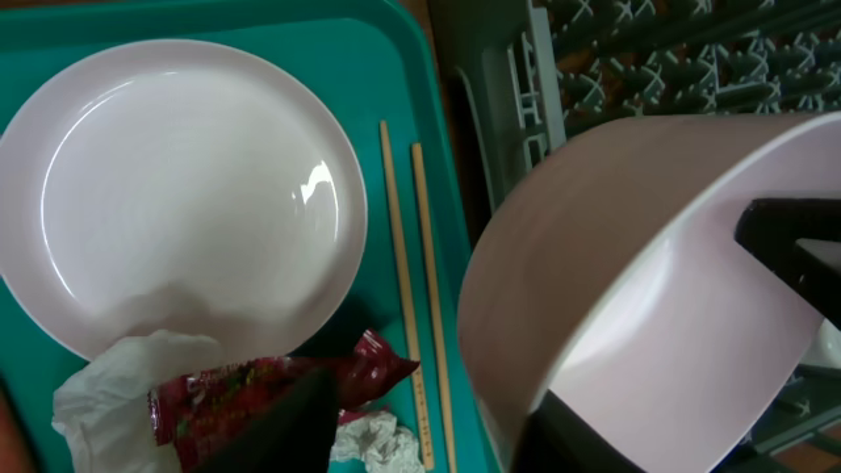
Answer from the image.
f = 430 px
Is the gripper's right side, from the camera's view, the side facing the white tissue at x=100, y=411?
No.
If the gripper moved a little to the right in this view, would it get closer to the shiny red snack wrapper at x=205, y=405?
No.
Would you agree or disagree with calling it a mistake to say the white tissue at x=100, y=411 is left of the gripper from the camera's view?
Disagree.
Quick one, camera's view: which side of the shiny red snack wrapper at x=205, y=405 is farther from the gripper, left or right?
Left.
